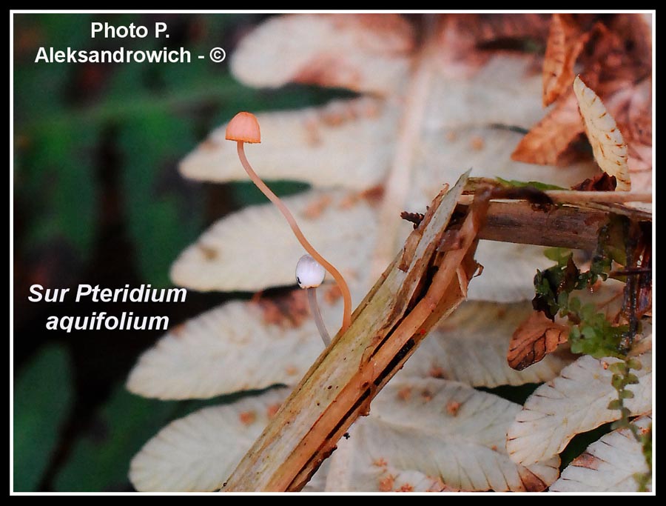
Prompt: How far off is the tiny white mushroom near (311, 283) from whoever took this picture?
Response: Looks like 6.5 centimetres.

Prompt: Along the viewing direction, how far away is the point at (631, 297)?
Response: It's about 6.0 centimetres away.

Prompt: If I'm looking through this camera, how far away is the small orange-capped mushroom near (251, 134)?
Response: Maybe 6.2 centimetres.

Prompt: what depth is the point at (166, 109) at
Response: Depth: 7.9 centimetres.

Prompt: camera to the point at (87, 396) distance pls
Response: It's about 7.9 centimetres away.

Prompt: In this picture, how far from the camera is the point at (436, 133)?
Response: About 7.8 centimetres.

